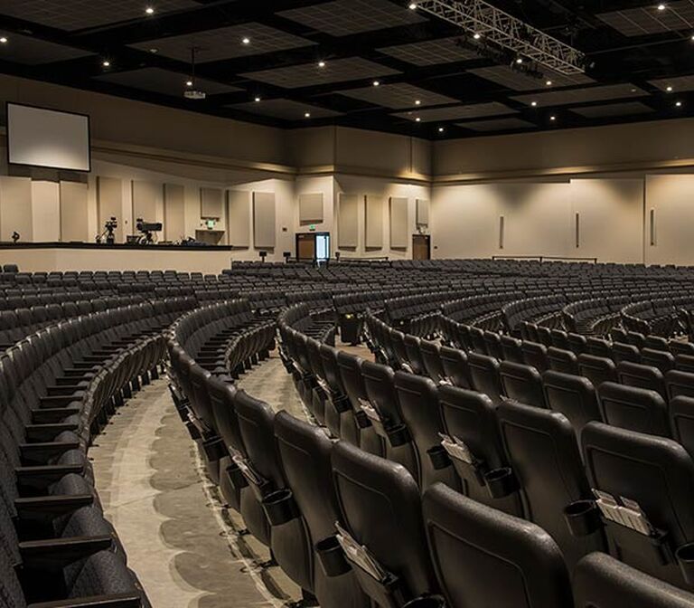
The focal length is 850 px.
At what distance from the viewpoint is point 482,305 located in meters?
11.9

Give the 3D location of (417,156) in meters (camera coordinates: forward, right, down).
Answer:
(31.20, 2.60, -5.38)

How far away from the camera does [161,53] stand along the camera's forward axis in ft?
64.0

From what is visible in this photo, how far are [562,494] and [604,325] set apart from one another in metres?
8.58

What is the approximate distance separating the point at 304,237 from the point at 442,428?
85.0 ft

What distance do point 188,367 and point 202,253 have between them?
1726cm

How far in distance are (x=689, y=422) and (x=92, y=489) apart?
1.92 meters

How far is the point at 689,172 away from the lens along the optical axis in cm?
2673

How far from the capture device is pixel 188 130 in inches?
993

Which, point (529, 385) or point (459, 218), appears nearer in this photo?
point (529, 385)

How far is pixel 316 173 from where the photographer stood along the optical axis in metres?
28.4

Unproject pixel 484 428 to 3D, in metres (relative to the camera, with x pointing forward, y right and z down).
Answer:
(2.70, 0.44, 0.39)

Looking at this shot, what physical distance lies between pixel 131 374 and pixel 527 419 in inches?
186

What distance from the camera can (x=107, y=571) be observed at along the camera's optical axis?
1964 mm

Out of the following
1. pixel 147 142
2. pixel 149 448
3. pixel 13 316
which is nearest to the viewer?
pixel 149 448

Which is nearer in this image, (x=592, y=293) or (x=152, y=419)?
(x=152, y=419)

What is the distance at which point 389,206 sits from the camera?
30297 millimetres

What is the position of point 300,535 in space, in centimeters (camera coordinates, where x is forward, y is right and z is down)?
(243, -13, 66)

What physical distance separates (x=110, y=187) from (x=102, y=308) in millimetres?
14785

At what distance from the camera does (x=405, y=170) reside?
100 ft

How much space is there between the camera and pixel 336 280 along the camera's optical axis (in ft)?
59.0

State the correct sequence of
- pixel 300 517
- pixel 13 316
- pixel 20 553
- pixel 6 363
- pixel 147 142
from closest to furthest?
pixel 20 553 → pixel 300 517 → pixel 6 363 → pixel 13 316 → pixel 147 142
